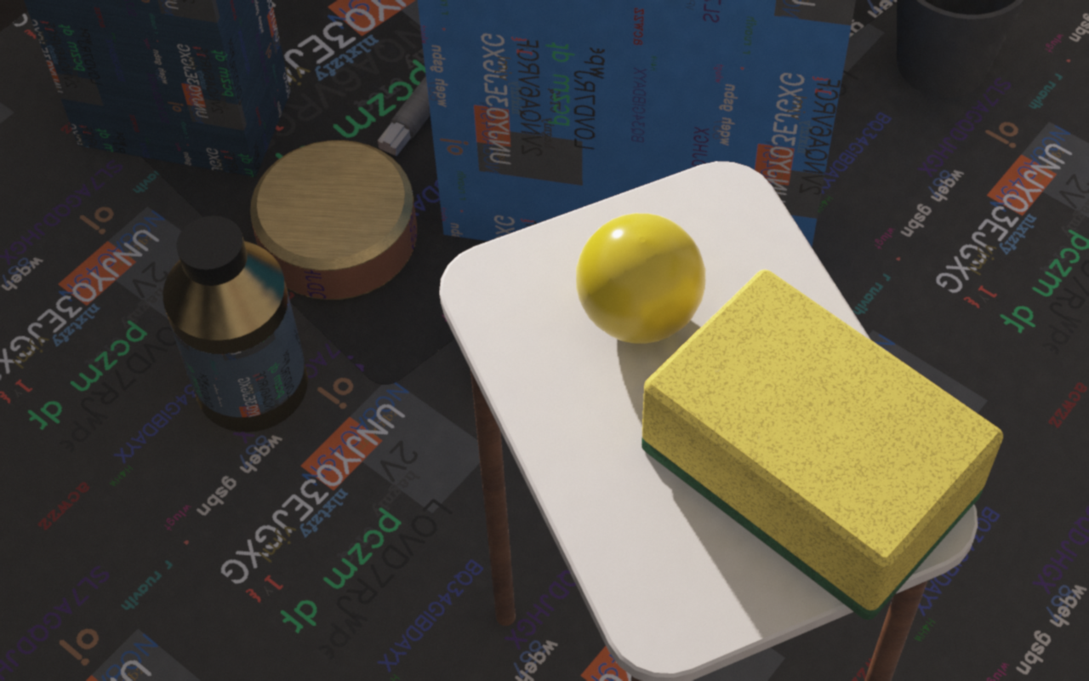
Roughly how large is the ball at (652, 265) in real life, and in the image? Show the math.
True size ≈ 4.2 cm
Opposite edges: (594, 324), (686, 232)
Size in pixels = √((686 - 594)² + (324 - 232)²) = 130 px
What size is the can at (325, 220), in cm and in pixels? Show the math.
True size ≈ 8.3 cm
Opposite edges: (254, 233), (413, 206)
Size in pixels = √((413 - 254)² + (233 - 206)²) = 161 px
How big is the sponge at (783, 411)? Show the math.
True size ≈ 9.8 cm
Opposite edges: (689, 339), (945, 535)
Size in pixels = √((945 - 689)² + (535 - 339)²) = 322 px
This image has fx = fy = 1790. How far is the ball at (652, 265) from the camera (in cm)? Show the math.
Distance from the camera = focal length · true size / size in pixels = 1790 · 4.2 / 130 = 57.8 cm
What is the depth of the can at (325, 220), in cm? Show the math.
Distance from the camera = focal length · true size / size in pixels = 1790 · 8.3 / 161 = 92.3 cm
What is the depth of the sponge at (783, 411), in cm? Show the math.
Distance from the camera = focal length · true size / size in pixels = 1790 · 9.8 / 322 = 54.5 cm
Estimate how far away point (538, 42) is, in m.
0.818
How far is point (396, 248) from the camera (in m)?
0.926
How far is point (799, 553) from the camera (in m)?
0.544
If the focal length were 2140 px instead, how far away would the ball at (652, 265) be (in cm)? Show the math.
Distance from the camera = focal length · true size / size in pixels = 2140 · 4.2 / 130 = 69.1 cm
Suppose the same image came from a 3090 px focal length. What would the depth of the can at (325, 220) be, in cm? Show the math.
Distance from the camera = focal length · true size / size in pixels = 3090 · 8.3 / 161 = 159.3 cm
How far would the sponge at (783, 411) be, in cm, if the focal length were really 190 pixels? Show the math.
Distance from the camera = focal length · true size / size in pixels = 190 · 9.8 / 322 = 5.8 cm
